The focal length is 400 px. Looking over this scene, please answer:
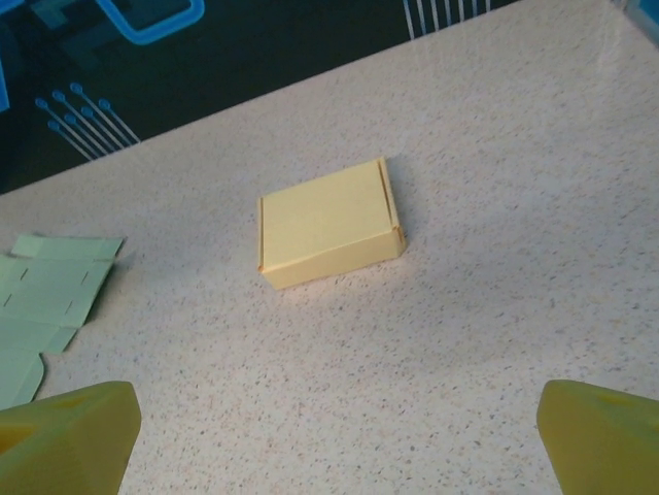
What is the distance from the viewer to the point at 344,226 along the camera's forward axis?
410 mm

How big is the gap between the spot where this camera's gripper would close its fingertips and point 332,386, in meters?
0.292

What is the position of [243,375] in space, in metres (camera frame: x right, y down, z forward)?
(-0.089, 0.126, 0.408)

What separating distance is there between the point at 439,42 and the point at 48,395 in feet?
2.288

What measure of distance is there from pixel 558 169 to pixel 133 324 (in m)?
0.515

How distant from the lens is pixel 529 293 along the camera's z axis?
353mm

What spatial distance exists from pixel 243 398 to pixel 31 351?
34.8 cm

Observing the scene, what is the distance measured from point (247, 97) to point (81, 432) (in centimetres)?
66.6

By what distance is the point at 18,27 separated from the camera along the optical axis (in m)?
0.559

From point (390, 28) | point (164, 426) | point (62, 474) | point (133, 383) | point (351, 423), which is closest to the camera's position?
point (62, 474)

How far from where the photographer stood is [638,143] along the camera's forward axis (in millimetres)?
391

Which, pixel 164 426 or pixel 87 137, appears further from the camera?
pixel 87 137

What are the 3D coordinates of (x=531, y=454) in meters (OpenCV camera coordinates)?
(0.147, 0.148, 0.293)

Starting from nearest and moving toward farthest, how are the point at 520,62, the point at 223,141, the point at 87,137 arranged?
the point at 520,62
the point at 223,141
the point at 87,137

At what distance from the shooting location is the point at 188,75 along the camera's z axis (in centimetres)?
63.1

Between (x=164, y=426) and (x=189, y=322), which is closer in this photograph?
(x=164, y=426)

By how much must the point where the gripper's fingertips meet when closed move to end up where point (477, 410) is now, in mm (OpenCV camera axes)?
(115, 92, 226)

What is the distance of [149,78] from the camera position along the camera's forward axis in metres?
0.631

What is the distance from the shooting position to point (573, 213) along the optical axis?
14.82 inches

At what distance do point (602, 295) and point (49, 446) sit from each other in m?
0.380

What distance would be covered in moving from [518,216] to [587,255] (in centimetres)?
7.1

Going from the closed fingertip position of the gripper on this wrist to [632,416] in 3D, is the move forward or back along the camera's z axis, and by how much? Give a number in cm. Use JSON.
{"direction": "back", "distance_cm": 2.2}

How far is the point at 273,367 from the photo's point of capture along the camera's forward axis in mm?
401

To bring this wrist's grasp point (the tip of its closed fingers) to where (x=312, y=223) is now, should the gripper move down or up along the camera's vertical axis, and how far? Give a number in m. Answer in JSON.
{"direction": "up", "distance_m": 0.065}

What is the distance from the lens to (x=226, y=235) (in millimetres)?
523

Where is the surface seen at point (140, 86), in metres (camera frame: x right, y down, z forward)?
(-0.305, -0.265, 0.640)

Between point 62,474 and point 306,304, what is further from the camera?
point 306,304
